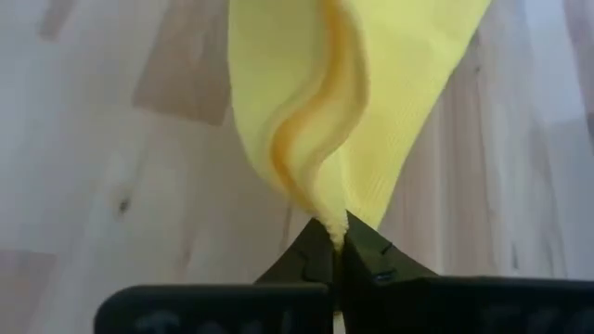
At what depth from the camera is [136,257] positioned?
12.9cm

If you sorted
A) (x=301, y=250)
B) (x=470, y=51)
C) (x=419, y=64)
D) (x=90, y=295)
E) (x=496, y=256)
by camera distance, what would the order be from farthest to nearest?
(x=470, y=51) → (x=419, y=64) → (x=496, y=256) → (x=90, y=295) → (x=301, y=250)

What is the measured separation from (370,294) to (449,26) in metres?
0.227

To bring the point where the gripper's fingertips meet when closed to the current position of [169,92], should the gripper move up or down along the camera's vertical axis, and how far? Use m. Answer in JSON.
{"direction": "up", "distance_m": 0.058}

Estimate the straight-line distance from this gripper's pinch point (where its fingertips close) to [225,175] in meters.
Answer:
0.063

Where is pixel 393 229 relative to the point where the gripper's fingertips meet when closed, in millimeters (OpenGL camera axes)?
(40, -15, -53)

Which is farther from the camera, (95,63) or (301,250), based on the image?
(95,63)

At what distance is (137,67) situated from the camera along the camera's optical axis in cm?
15.5

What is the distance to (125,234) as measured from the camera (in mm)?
130

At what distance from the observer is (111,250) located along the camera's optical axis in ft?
0.417

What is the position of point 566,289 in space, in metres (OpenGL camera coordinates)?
(0.032, -0.014, -0.036)

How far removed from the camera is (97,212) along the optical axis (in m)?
0.130

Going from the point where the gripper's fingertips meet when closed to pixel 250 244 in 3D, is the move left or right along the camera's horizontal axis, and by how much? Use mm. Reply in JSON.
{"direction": "left", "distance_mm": 33}

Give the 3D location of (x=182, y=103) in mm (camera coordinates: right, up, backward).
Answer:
(-60, 33, -155)

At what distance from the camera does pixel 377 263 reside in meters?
0.066

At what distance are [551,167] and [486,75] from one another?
3.06 inches

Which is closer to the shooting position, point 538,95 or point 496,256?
point 496,256

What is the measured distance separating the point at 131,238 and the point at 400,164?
0.138 meters

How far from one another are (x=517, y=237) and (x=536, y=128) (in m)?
0.087

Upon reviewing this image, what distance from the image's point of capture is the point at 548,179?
0.203 metres

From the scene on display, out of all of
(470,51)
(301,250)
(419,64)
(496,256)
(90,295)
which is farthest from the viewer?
(470,51)

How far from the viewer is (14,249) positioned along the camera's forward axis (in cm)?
11.9

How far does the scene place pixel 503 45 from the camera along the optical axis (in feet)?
0.771

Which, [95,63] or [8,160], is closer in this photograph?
[8,160]

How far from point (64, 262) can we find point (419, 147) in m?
0.186

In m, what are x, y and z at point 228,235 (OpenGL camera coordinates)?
(-0.033, -0.031, -0.141)

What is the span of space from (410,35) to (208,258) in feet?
0.610
